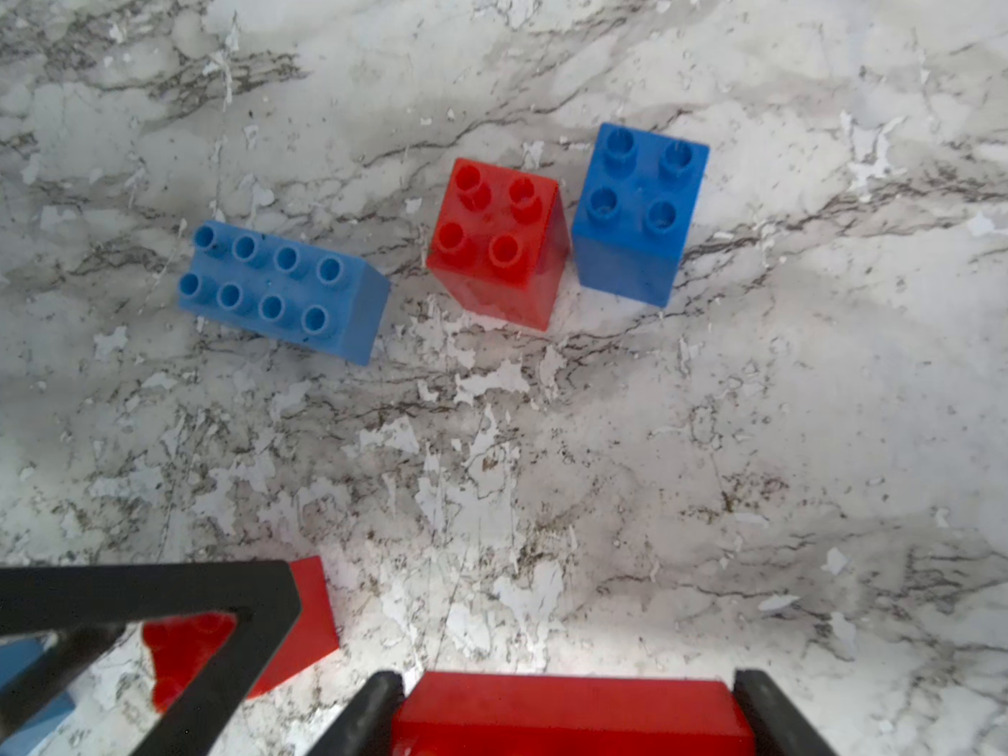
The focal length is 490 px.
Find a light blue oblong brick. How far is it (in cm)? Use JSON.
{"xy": [280, 293], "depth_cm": 16.5}
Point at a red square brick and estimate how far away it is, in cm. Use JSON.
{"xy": [496, 239], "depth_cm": 13.4}
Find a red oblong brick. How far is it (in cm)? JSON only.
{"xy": [572, 753], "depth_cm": 6.6}
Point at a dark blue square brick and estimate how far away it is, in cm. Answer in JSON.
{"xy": [640, 210], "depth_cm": 13.5}
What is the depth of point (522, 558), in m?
0.166
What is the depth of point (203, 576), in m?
0.083
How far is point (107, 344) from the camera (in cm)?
19.2
